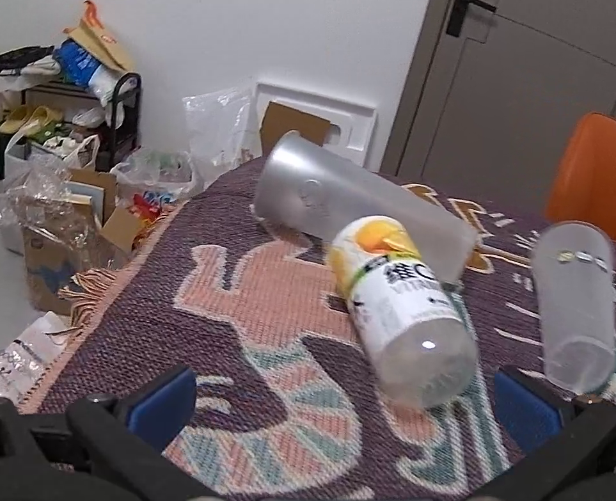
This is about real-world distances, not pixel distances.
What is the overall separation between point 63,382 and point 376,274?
20.0 cm

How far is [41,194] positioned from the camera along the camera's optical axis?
105.4cm

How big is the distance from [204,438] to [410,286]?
0.481ft

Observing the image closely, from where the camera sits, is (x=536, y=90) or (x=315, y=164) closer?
(x=315, y=164)

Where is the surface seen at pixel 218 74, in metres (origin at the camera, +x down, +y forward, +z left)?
(-0.659, 1.687, 0.344)

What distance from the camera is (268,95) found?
169.9 cm

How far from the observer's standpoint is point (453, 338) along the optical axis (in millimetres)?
257

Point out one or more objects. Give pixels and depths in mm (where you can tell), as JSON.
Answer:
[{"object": "long frosted tumbler", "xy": [357, 213]}, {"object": "patterned-cloth counter", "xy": [248, 334], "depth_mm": 300}, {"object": "clear yellow-labelled vitamin bottle", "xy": [402, 315]}]

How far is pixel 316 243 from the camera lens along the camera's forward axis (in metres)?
0.42

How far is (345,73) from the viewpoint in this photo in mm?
1643

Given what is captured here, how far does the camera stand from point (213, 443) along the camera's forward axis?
0.23 m

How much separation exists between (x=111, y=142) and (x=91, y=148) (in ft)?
0.45

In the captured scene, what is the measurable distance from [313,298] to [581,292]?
0.21 metres

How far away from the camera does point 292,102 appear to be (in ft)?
5.57

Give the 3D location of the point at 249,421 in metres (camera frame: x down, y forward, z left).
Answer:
(0.094, 0.250, 0.033)

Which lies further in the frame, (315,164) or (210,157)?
(210,157)

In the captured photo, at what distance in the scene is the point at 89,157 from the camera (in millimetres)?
1503

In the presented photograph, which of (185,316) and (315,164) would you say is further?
(315,164)
